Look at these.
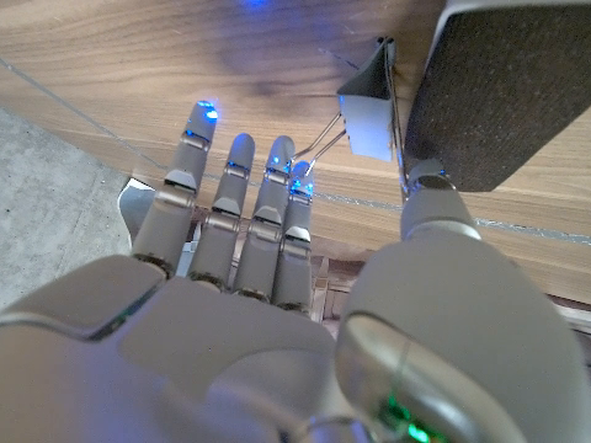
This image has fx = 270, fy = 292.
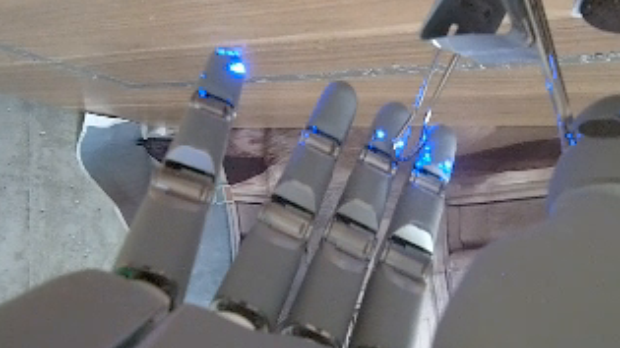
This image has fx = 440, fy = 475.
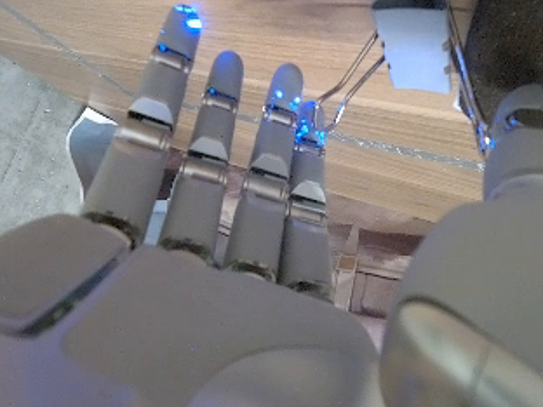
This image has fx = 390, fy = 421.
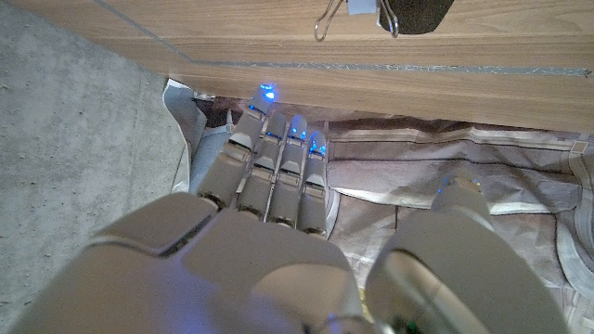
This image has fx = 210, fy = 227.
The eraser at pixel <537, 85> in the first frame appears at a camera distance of 3.8 inches.
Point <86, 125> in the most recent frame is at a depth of 19.5 inches.
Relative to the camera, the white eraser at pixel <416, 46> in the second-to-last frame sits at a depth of 5.4 inches.
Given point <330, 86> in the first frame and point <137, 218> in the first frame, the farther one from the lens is point <137, 218> in the first frame.
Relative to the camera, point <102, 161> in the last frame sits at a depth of 21.1 inches.
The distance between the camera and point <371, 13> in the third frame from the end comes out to 9.7 inches.
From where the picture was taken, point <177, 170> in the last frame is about 29.3 inches away.
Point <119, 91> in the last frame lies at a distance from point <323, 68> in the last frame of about 21.5 inches.
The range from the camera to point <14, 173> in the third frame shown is 25.0 inches.
